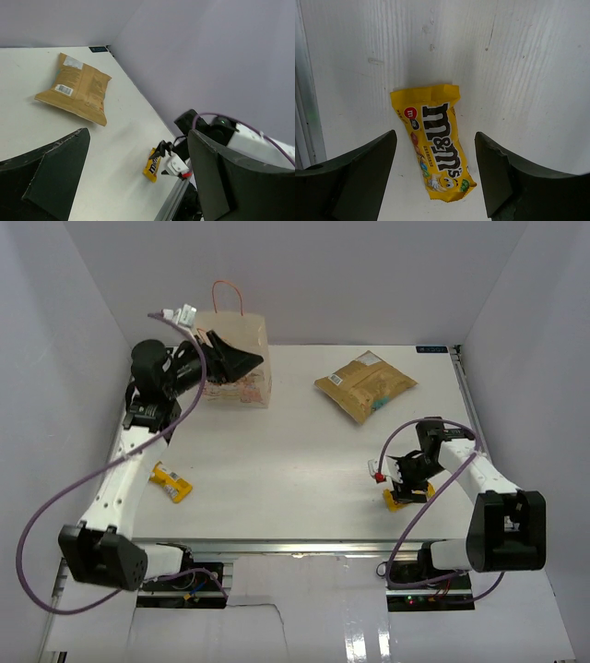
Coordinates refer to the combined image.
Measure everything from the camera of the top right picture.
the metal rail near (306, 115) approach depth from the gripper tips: 29 millimetres
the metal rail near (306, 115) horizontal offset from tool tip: left by 130 millimetres
